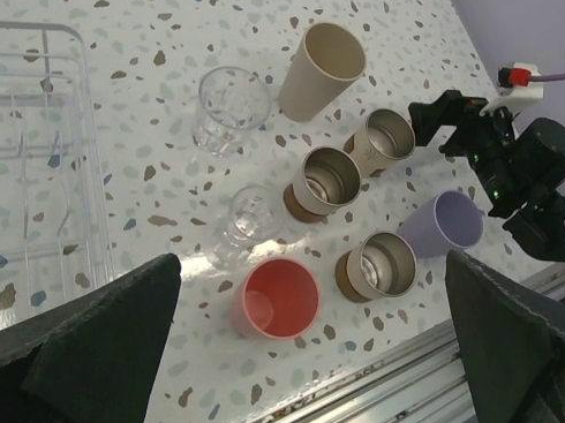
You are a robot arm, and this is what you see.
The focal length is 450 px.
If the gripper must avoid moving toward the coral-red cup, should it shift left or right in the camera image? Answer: right
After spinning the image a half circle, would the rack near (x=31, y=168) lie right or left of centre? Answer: right
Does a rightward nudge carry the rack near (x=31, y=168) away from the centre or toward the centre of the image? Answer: toward the centre
